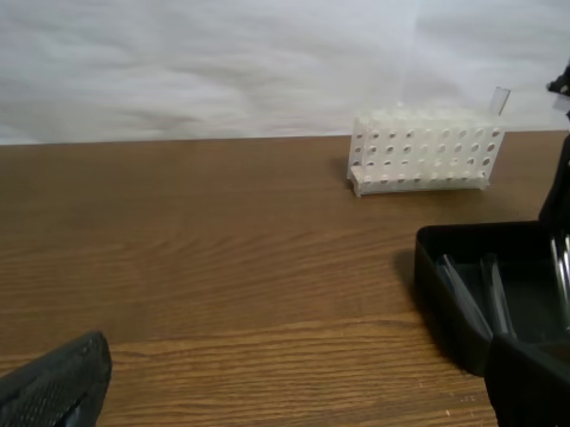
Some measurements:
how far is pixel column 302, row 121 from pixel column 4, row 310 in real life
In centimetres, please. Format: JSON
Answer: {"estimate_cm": 45.7}
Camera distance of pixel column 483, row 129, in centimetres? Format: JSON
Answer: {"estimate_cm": 45.4}
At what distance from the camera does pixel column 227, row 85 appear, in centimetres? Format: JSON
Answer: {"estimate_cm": 57.4}
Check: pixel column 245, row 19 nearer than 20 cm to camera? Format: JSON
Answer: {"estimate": false}
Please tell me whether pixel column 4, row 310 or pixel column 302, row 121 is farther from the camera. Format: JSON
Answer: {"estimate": "pixel column 302, row 121"}
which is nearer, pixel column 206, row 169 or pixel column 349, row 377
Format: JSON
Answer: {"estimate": "pixel column 349, row 377"}
